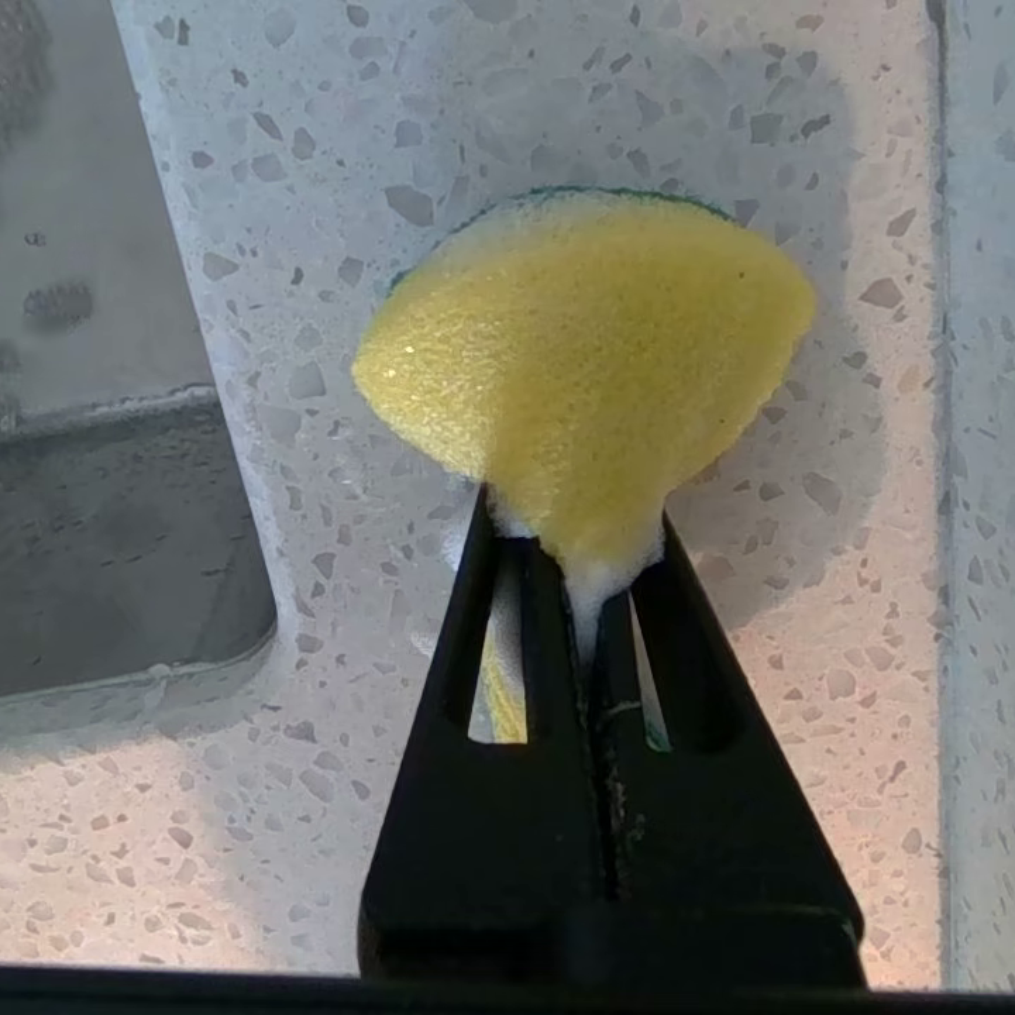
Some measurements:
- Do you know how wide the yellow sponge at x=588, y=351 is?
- That'd be about 0.040 m.
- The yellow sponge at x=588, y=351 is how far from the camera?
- Maybe 0.100 m.
